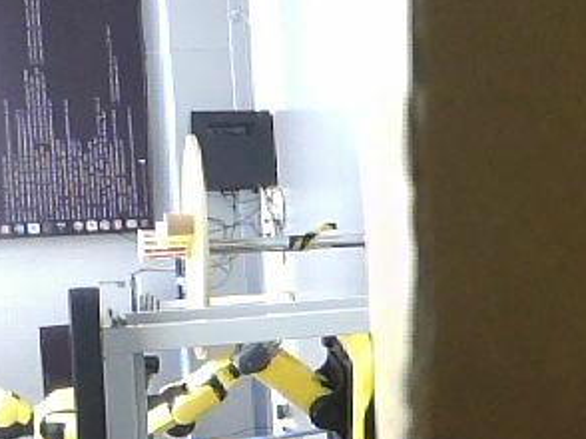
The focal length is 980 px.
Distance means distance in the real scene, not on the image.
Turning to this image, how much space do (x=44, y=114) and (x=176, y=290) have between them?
1.35 meters

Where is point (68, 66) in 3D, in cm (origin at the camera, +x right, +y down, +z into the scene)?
(-108.6, -74.4, 503.1)

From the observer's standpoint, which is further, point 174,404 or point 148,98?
point 148,98

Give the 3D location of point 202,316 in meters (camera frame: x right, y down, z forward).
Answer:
(-0.179, 0.194, 1.989)

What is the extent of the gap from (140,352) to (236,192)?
11.180 feet

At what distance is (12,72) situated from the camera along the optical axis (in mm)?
5000

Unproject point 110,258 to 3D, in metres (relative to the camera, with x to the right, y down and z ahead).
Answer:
(-0.909, 0.199, 5.084)

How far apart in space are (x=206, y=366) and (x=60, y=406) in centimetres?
47.0

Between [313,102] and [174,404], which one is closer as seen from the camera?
[174,404]

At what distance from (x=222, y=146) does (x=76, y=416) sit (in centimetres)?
354.6

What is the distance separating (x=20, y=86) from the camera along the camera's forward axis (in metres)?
5.00

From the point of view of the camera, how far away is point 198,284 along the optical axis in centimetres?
336.8

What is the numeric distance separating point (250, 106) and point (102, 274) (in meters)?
1.13

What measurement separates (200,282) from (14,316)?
2.00 metres

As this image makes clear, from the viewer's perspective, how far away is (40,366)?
16.373ft

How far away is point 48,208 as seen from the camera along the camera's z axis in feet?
16.56

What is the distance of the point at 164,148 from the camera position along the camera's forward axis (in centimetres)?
511.2

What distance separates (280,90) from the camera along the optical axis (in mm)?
4996

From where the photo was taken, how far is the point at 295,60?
4753 millimetres

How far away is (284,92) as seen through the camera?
16.192 feet
